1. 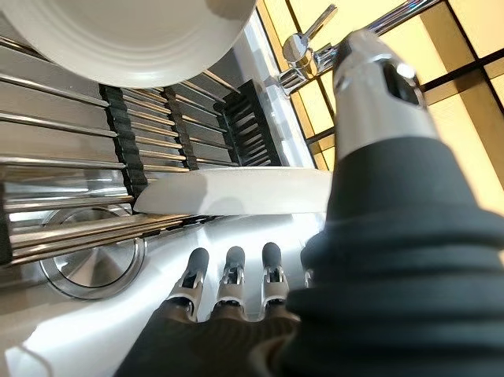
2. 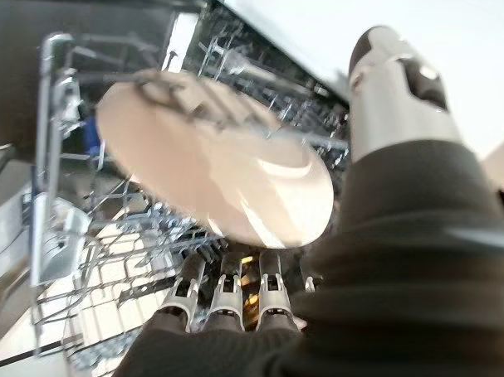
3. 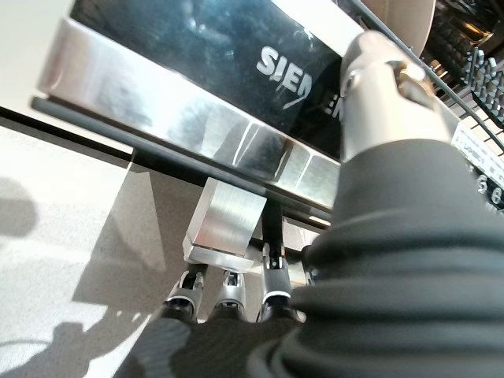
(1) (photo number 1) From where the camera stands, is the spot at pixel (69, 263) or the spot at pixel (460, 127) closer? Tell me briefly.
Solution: The spot at pixel (69, 263) is nearer.
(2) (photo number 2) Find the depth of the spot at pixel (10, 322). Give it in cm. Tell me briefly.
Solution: That's 35.8 cm.
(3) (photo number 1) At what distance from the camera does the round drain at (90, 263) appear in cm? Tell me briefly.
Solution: Estimated at 31.6 cm.
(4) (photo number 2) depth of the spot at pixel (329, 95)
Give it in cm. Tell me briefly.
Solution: The depth is 31.5 cm.
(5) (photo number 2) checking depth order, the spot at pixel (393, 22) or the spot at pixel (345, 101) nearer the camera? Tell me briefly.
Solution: The spot at pixel (393, 22) is the nearer one.
